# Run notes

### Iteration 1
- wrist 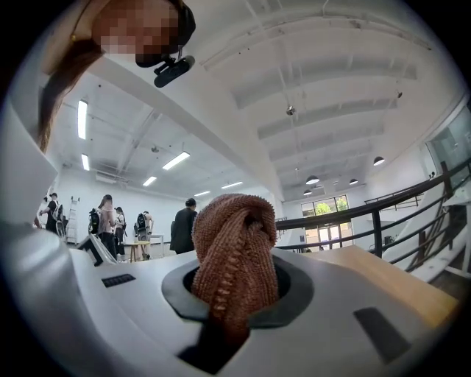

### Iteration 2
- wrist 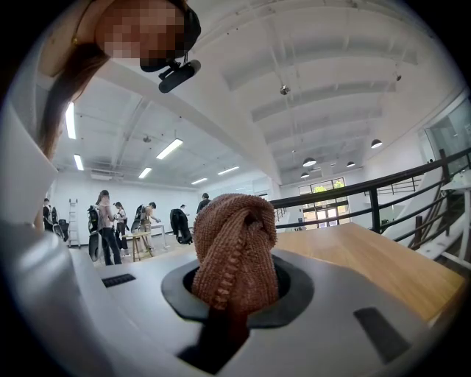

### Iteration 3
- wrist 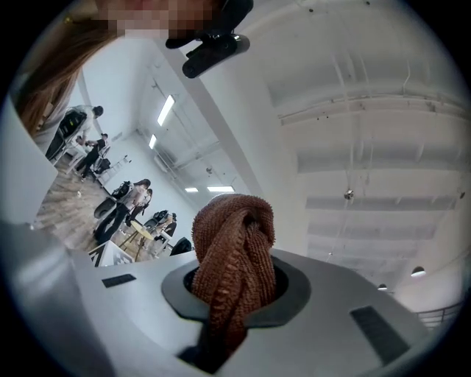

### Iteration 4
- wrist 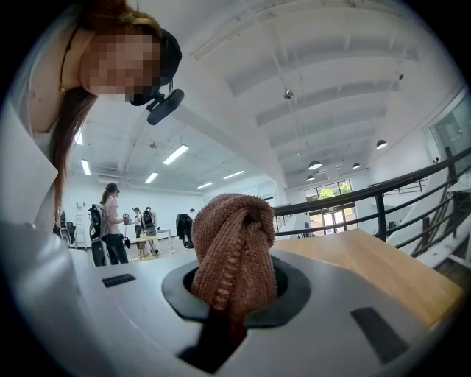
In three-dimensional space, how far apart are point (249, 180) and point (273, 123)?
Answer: 3.78 m
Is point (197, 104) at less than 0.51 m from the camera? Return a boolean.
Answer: false
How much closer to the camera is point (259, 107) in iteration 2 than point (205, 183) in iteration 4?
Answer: 4.22 m
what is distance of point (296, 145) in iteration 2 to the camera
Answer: 5.00 m
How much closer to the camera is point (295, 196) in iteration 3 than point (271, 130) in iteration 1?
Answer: 0.90 m
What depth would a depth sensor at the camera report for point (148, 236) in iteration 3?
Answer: 1.86 m
